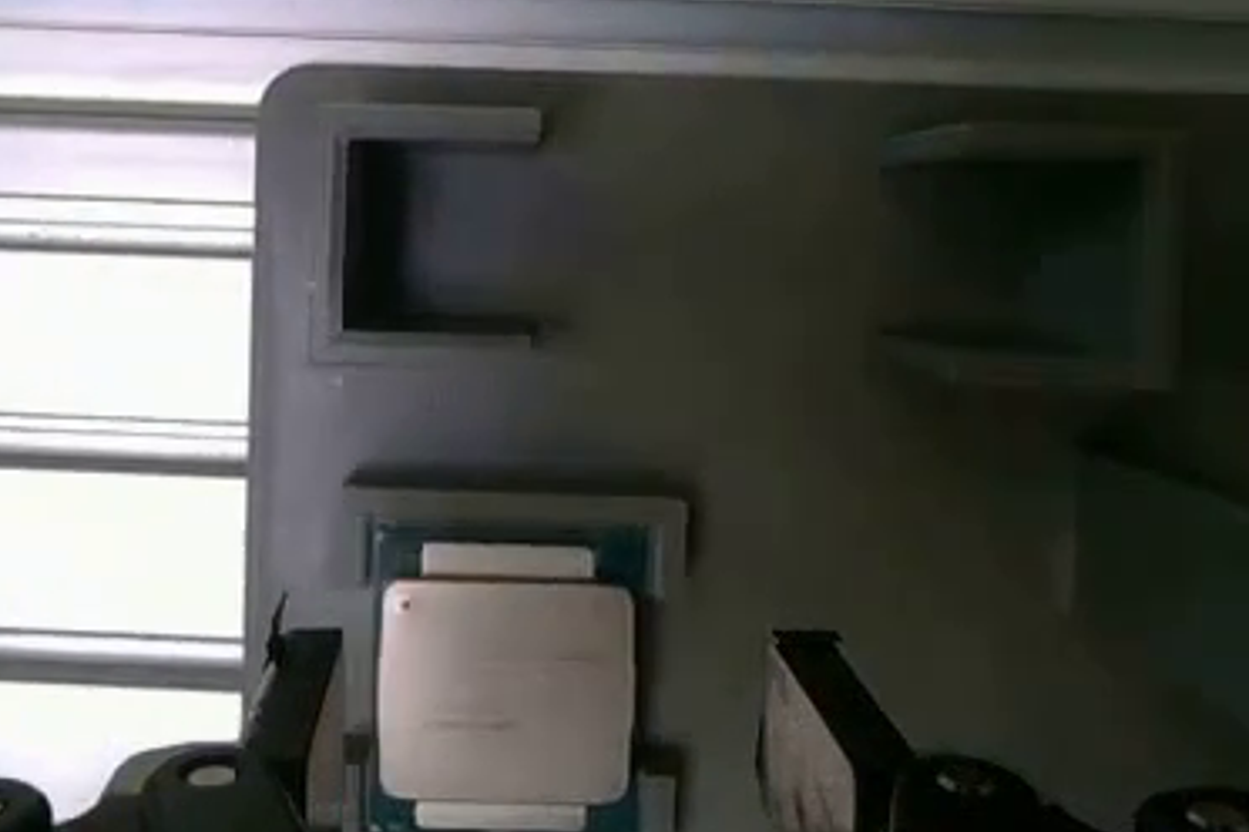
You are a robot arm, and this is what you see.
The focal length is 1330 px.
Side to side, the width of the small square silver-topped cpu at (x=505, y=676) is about 1.7 in.
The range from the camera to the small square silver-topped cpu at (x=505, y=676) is 8.6 in.
